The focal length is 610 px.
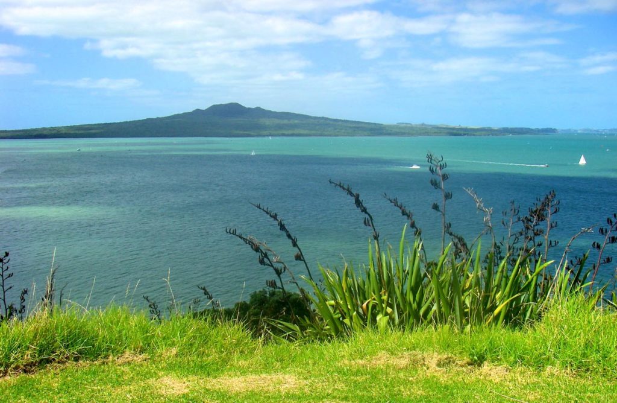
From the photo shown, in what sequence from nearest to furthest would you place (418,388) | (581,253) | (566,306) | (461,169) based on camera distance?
(418,388), (566,306), (581,253), (461,169)

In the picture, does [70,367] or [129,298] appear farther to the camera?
[129,298]

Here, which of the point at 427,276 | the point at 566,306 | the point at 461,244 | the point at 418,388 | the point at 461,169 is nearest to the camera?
the point at 418,388

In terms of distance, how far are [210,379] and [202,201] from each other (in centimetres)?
2802

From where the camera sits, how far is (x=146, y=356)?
4707 mm

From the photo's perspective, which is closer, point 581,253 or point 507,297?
point 507,297

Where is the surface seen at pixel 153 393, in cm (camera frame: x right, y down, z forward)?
(-99, 122, 391)

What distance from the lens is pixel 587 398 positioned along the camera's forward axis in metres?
3.69

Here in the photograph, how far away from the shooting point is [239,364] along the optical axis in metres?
4.64

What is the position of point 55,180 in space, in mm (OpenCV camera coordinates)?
(-19380, -1590, 46719)

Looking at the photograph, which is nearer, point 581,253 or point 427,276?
point 427,276

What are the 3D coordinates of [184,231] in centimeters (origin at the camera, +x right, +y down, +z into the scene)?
(-446, 109, 2188)

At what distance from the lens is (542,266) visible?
5438 millimetres

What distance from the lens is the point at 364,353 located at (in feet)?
15.3

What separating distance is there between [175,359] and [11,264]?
14.1 meters

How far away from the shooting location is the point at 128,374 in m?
4.30

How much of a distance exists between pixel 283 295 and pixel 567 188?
35.0 meters

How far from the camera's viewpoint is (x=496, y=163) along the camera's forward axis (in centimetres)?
6825

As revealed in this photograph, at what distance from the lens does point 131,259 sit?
17344 millimetres

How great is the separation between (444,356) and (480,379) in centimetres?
38

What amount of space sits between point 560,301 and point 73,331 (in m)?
3.89

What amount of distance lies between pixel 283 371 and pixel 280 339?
1.37 meters

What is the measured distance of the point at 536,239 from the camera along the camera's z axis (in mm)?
16297
